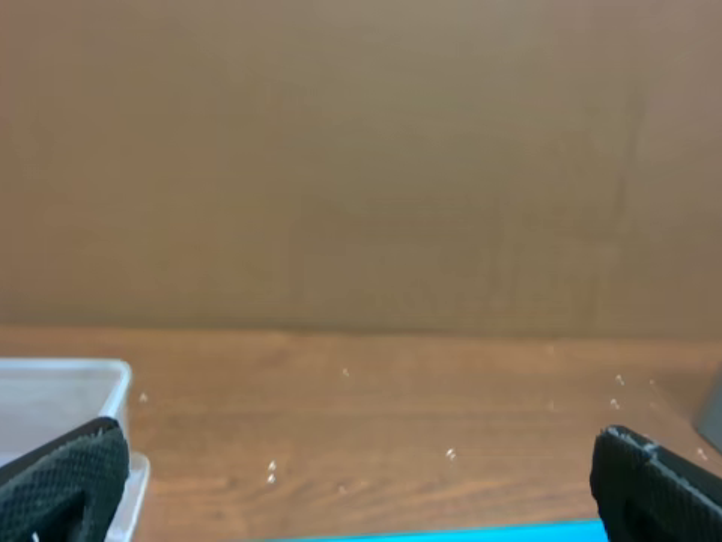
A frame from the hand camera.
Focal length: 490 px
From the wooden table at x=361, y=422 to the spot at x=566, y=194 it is 0.364 m.
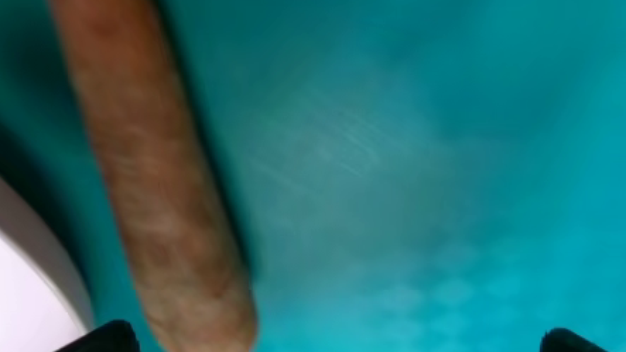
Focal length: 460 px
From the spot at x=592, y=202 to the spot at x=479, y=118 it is 0.049 m.
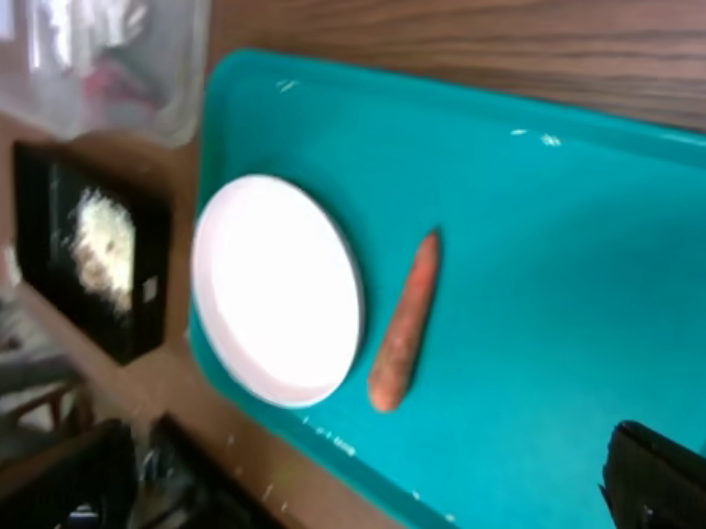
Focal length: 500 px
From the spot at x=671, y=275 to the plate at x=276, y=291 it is 0.280 m.
